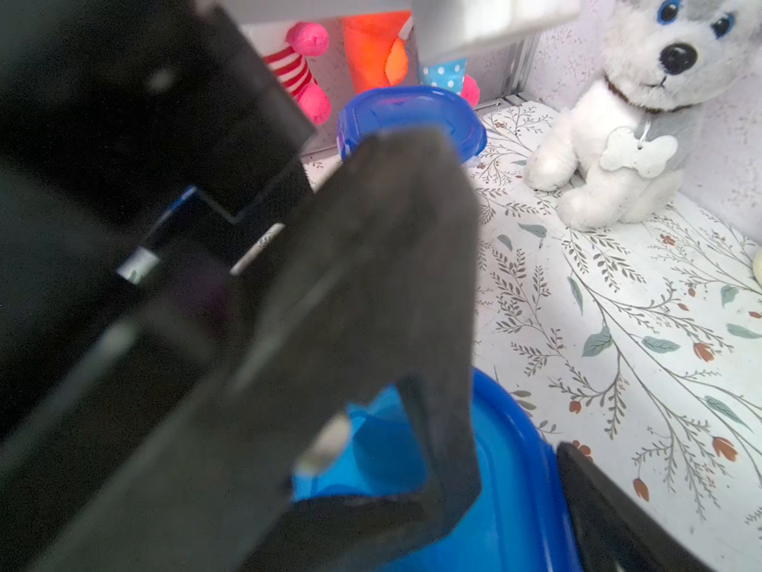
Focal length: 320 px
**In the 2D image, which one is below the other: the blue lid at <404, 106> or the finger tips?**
The finger tips.

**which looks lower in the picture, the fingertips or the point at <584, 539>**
The point at <584, 539>.

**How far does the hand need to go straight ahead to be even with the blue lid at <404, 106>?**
About 16.2 centimeters.

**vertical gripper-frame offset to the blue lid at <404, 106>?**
Up by 8.9 centimeters.

